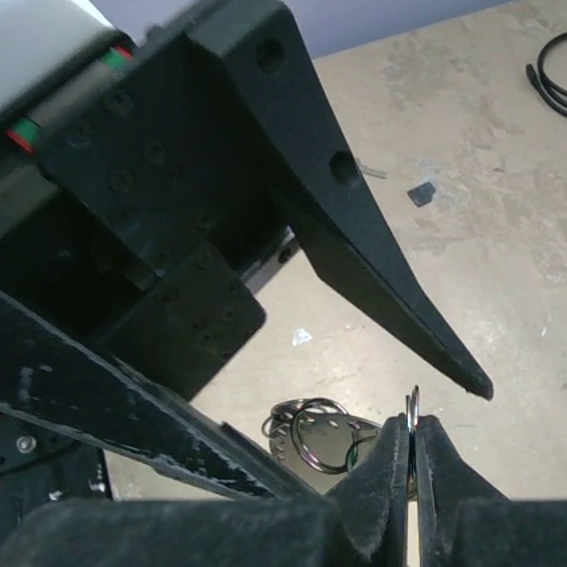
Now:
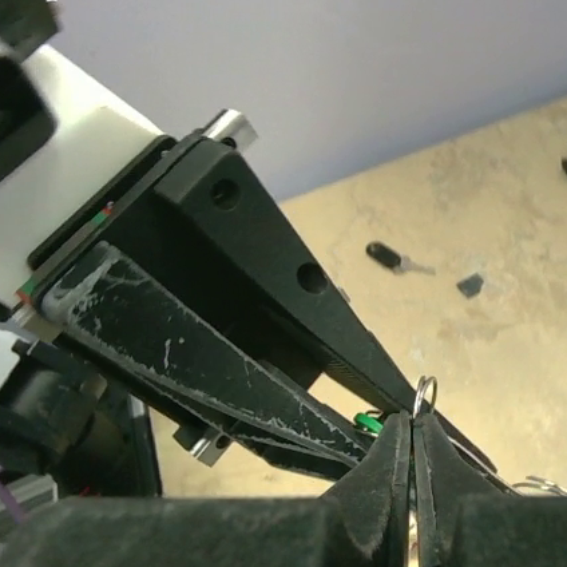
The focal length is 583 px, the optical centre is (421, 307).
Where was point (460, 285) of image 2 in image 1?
[411, 193]
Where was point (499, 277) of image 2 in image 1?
[452, 187]
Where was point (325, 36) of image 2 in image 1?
out of view
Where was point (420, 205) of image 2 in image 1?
[374, 101]
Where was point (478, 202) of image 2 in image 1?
[435, 104]
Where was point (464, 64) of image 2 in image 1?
out of view
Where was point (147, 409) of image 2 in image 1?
hidden
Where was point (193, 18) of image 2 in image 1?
out of view
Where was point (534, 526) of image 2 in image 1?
on the gripper
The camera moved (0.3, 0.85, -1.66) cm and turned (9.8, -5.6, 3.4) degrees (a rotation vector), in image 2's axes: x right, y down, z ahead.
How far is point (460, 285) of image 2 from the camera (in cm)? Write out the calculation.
Match in image 1: (411, 193)
Lens distortion: small
Without the rotation = (411, 193) rotated by (-9.8, 5.6, -3.4) degrees = (464, 293)
Disparity in y = 293 − 285 = 8 px, too small to triangulate
Depth by eye ≈ 61.6 cm
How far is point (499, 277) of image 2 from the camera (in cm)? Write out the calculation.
Match in image 1: (452, 187)
Lens distortion: small
Without the rotation = (452, 187) rotated by (-9.8, 5.6, -3.4) degrees = (504, 284)
Disparity in y = 284 − 277 = 7 px, too small to triangulate
Depth by eye ≈ 61.7 cm
